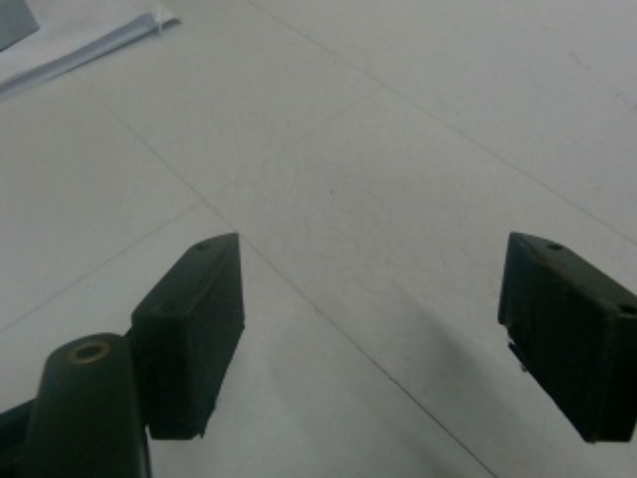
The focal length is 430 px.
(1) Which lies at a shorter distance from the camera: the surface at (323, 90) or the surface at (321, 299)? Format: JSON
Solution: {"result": "surface at (321, 299)"}
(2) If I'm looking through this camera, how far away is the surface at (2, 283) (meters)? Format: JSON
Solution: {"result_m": 0.126}
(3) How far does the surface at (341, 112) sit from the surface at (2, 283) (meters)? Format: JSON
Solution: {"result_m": 0.127}
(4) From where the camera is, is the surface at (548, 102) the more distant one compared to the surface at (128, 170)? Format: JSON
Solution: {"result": true}
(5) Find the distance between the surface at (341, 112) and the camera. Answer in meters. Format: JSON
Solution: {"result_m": 0.172}
